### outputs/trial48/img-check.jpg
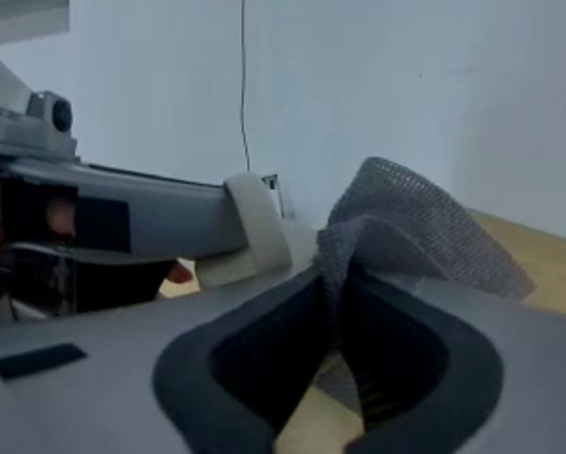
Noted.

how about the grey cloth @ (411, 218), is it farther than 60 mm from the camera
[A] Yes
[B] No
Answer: A
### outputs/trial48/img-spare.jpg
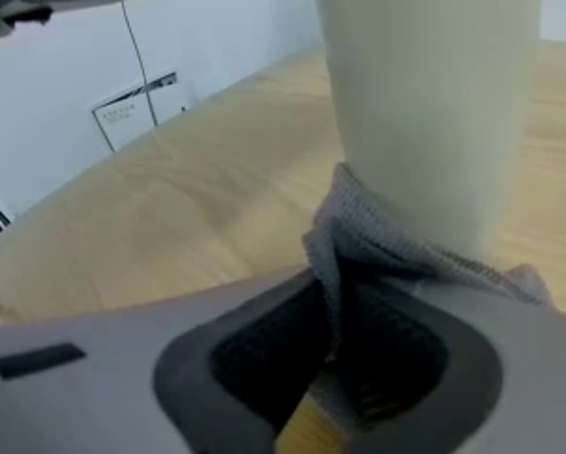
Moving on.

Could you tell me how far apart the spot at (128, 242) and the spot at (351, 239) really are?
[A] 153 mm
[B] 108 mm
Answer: A
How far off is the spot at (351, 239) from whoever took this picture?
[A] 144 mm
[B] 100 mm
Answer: B
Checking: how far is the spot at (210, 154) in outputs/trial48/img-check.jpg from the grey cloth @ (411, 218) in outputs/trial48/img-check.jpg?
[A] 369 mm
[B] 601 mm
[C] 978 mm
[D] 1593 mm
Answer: C
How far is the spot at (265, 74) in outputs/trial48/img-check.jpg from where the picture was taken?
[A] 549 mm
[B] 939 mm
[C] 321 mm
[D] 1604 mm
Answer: B
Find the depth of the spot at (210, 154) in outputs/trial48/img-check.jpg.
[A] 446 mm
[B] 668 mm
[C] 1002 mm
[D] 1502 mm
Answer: C
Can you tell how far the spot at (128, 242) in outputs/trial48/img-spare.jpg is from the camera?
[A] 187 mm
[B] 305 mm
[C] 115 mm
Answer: A
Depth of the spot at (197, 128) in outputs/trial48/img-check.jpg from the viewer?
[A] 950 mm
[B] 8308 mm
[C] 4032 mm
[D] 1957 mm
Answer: A
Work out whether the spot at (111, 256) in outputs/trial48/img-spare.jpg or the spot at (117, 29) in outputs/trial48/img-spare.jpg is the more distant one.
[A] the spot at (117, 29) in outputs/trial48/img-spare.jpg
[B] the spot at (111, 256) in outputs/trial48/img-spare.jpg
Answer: A
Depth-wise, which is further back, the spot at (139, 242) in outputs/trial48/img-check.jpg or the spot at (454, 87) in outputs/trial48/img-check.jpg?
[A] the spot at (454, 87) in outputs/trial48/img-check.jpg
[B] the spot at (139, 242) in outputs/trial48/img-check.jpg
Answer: A
